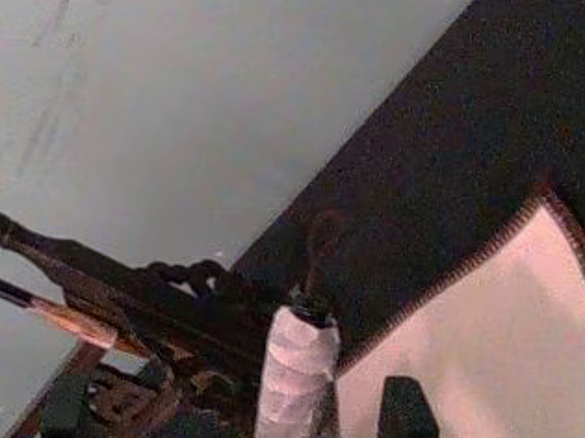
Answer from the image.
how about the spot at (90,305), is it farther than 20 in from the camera No
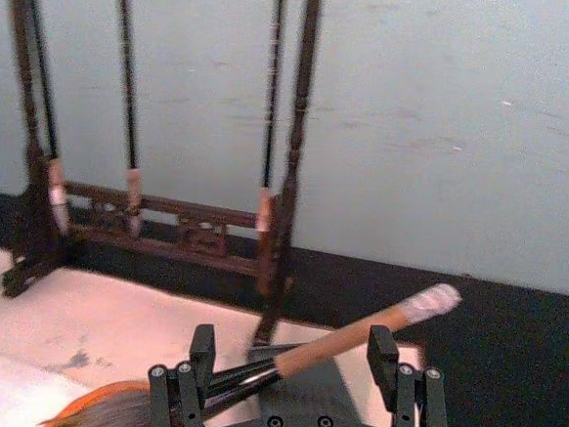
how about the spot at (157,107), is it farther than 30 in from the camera No
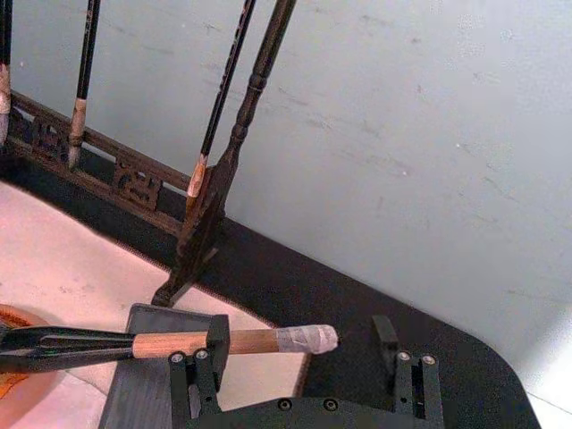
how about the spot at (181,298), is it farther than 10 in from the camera Yes
